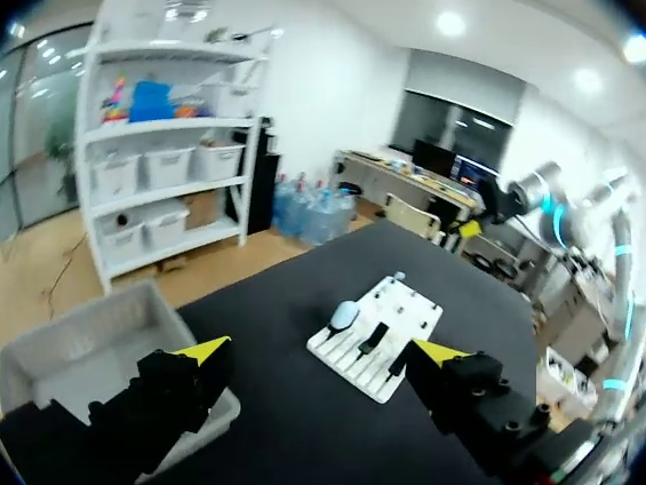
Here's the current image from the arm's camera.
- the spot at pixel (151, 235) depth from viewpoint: 123.3 centimetres
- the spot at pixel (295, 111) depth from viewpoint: 207.1 centimetres
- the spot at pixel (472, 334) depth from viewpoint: 44.0 centimetres
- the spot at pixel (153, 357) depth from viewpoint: 6.2 centimetres
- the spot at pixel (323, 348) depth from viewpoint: 35.1 centimetres
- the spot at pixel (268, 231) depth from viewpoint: 217.1 centimetres
